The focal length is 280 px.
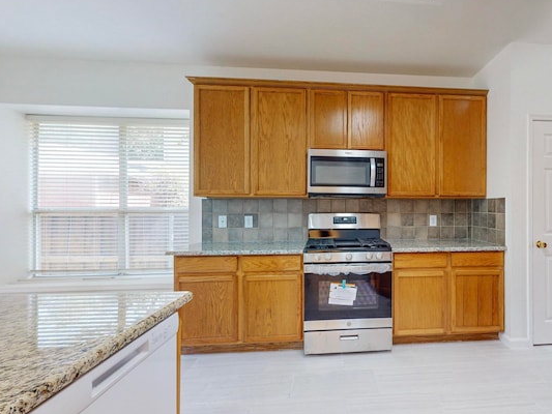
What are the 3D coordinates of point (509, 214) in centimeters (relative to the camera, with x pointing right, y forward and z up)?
(208, 231, -7)

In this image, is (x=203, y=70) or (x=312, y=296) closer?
(x=312, y=296)

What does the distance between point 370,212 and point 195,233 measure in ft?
5.93

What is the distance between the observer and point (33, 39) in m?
2.51

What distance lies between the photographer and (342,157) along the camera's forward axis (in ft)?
8.30

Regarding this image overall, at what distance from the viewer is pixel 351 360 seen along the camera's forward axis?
2.21 meters

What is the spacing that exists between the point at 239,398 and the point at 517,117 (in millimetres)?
3168

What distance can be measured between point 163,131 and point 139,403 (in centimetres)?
275

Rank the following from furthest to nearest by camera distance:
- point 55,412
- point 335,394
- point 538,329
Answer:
point 538,329, point 335,394, point 55,412

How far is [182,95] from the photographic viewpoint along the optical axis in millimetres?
2837

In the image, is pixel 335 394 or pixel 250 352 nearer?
pixel 335 394

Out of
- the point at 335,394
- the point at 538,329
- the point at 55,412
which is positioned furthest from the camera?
the point at 538,329

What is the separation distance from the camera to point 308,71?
2815 millimetres

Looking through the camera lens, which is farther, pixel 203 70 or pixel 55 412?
pixel 203 70

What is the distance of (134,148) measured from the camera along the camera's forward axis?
10.2ft

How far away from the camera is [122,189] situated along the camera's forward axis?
312 centimetres

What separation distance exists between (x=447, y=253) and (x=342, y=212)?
102 centimetres

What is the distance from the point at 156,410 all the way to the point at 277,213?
203cm

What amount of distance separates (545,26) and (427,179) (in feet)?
4.86

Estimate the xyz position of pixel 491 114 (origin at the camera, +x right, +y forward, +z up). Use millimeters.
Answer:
(2081, 2521, 892)

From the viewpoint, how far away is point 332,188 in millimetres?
2516

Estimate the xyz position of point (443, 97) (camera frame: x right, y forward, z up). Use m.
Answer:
(1.63, 2.56, 1.05)

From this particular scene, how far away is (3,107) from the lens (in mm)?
2840
